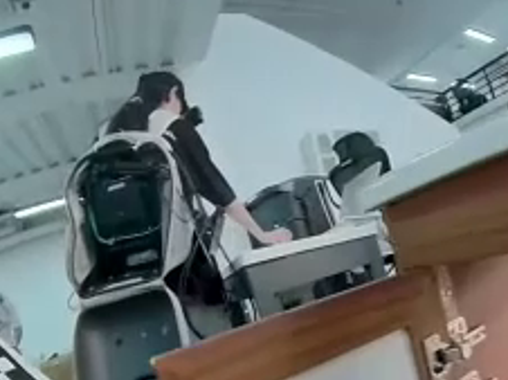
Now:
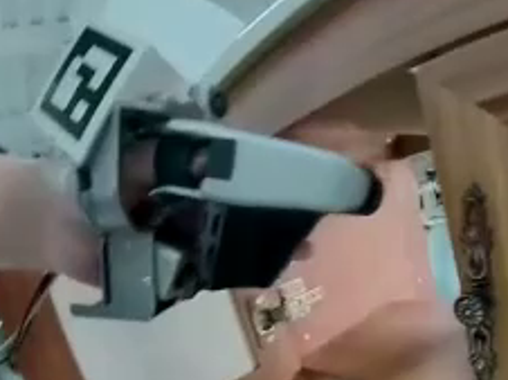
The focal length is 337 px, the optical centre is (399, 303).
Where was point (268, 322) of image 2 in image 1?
out of view
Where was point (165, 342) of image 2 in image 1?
out of view
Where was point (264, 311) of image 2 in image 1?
out of view
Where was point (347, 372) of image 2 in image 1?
out of view
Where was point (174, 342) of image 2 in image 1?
out of view
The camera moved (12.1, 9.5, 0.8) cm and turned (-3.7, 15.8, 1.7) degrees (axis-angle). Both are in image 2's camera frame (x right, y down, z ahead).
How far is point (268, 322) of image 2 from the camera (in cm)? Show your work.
Same point in image 1: out of view, so can't triangulate
Depth ~ 39.8 cm
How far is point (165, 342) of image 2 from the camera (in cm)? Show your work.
Same point in image 1: out of view, so can't triangulate
Depth ~ 31.2 cm
